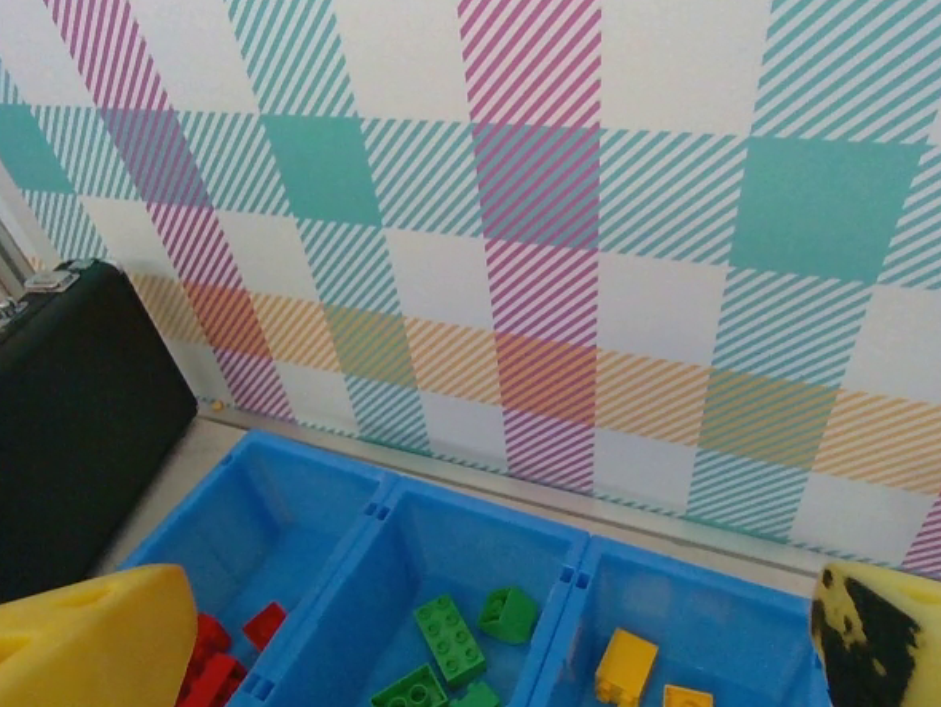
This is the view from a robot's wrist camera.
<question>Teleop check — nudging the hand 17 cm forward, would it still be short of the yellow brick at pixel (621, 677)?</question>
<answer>yes</answer>
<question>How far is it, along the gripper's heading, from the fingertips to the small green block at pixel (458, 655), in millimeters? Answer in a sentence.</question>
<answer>The small green block at pixel (458, 655) lies ahead of the gripper tips, along the gripper axis, by 253 mm.</answer>
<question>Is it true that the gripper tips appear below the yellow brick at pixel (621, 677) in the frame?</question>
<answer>No.</answer>
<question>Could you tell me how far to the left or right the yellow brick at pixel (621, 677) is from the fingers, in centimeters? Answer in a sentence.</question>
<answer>Lining my fingers up with the yellow brick at pixel (621, 677) takes a sideways move of 8.8 cm right.</answer>
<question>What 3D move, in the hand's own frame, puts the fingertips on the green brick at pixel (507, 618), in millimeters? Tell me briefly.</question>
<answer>You'd move 10 mm right, 316 mm down and 276 mm forward.</answer>
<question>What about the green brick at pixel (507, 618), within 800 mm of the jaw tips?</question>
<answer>yes</answer>
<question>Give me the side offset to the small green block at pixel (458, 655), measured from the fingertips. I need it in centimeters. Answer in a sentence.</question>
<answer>With respect to the gripper tips, the lateral displacement of the small green block at pixel (458, 655) is 2.8 cm left.</answer>
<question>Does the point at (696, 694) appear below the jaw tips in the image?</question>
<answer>Yes.</answer>
